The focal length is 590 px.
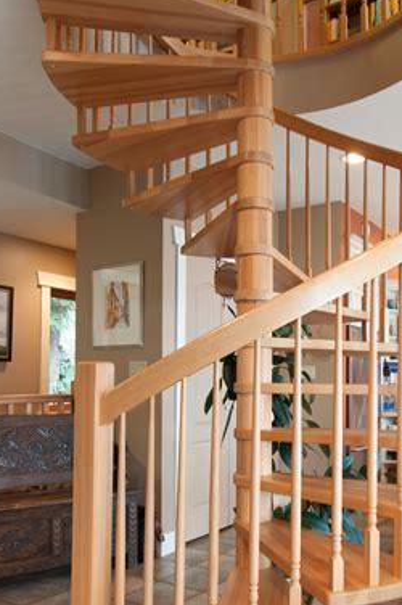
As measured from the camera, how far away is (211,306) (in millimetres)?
4471

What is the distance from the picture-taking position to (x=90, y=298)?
4451mm

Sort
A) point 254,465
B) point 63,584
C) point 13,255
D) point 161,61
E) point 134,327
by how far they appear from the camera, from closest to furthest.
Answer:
1. point 254,465
2. point 161,61
3. point 63,584
4. point 134,327
5. point 13,255

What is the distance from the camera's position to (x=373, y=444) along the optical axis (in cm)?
162

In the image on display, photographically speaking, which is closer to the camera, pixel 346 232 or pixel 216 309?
pixel 346 232

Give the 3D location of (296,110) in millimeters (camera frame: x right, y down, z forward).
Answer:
(545, -1067, 3404)

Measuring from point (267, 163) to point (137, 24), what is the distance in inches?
29.1

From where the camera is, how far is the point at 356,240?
523cm

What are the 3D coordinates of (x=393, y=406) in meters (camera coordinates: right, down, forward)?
(1.47, 0.80, 4.36)

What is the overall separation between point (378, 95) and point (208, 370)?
212cm

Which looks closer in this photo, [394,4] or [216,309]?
[394,4]

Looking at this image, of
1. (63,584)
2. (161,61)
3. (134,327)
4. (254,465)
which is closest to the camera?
(254,465)

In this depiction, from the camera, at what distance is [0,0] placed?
2.62m

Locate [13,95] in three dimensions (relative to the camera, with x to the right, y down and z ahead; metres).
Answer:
(-1.01, -1.10, 3.41)

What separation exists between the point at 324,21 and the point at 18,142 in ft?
6.74

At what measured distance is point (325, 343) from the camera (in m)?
1.98

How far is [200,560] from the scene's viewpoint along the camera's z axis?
359 centimetres

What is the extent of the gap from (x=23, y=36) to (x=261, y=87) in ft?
3.93

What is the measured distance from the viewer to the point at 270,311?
5.24 feet

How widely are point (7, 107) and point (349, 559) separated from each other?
9.99 feet

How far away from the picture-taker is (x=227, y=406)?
4379mm

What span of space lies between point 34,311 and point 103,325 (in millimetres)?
1511

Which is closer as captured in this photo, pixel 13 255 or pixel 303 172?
pixel 303 172
